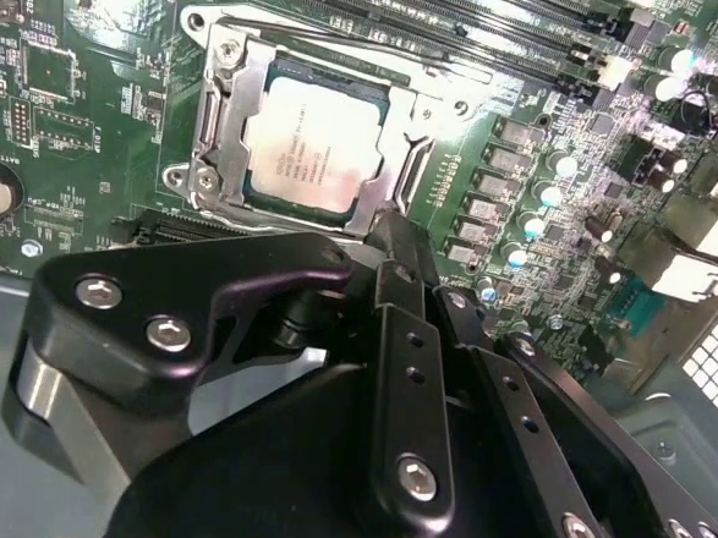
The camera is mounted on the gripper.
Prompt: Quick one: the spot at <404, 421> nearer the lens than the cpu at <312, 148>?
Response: Yes.

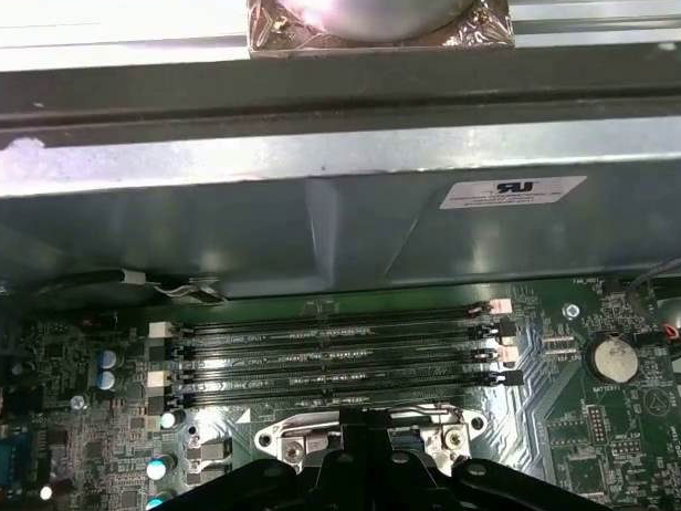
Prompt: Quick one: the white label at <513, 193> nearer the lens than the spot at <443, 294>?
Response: Yes.

